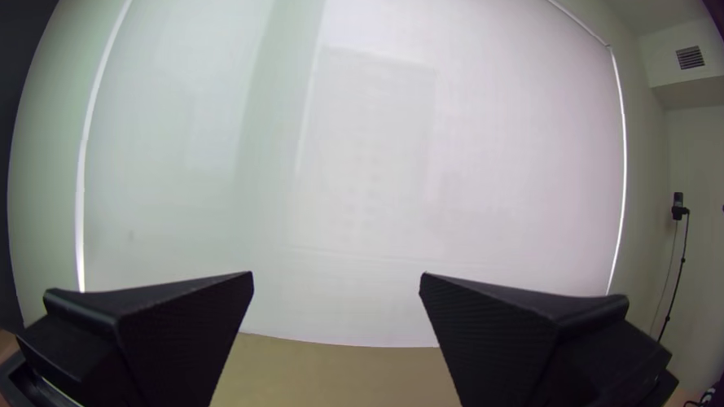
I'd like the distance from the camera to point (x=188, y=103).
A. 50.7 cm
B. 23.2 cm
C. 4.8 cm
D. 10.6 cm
A.
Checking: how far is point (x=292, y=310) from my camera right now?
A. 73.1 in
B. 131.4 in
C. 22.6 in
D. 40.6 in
C.
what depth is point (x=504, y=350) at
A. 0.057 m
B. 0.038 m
A.
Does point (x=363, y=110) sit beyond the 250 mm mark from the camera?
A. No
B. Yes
B.
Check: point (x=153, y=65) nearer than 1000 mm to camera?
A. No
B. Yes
B.
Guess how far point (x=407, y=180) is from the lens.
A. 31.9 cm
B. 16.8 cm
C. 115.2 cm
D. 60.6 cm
D.
